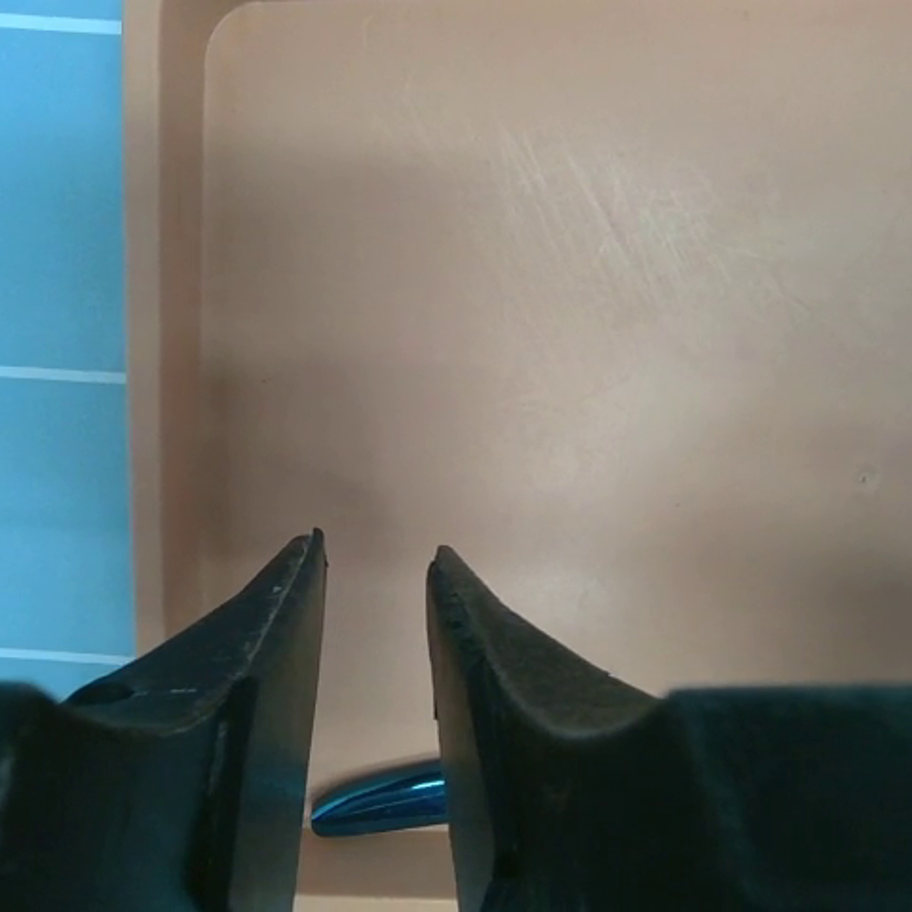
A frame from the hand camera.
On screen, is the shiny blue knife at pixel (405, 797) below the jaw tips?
Yes
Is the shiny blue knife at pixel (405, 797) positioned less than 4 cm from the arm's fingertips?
No
